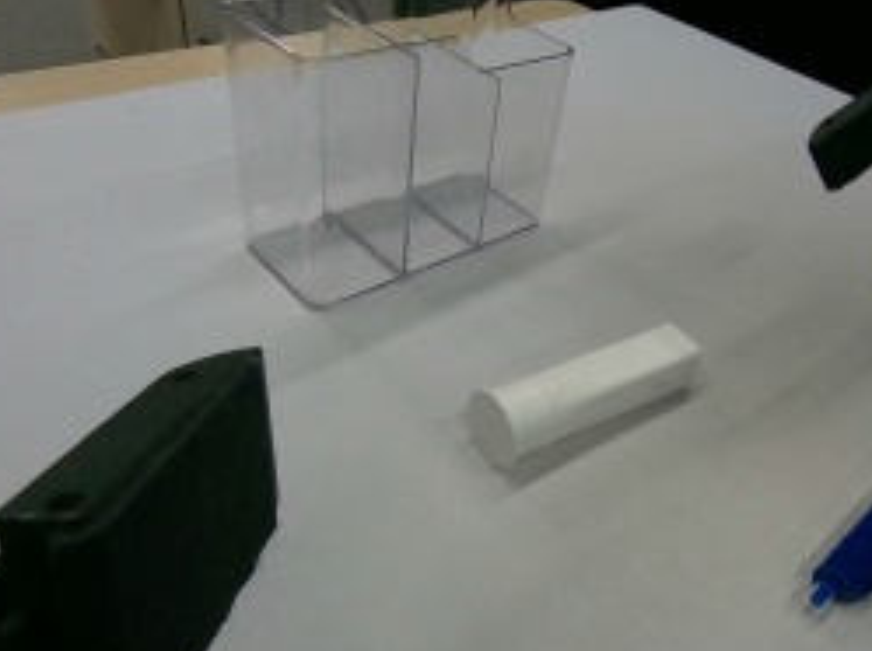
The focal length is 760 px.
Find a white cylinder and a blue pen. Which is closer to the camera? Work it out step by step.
White cylinder: pixel (569, 397), depth ≈ 25.0 cm
Blue pen: pixel (849, 575), depth ≈ 22.7 cm
Depths: 22.7 < 25.0
Closer to the camera: blue pen
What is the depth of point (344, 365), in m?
0.277
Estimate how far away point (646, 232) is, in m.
0.381
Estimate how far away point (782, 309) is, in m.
0.345
